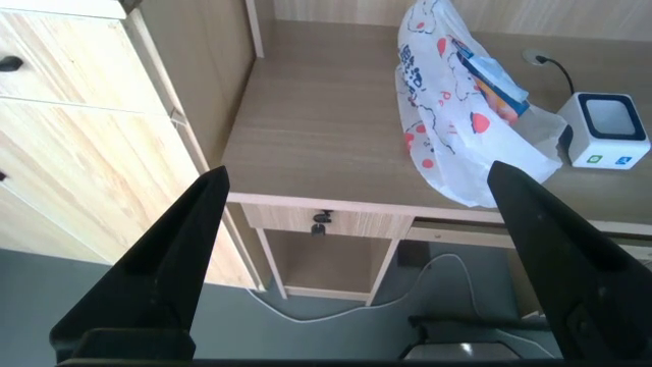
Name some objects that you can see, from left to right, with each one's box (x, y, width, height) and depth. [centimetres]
- wooden drawer cabinet: [0, 11, 167, 103]; 37.8 cm
- wooden drawer cabinet: [242, 204, 171, 35]; 57.0 cm
- white plastic bag: [396, 0, 169, 207]; 48.4 cm
- white cube device: [557, 93, 93, 76]; 51.6 cm

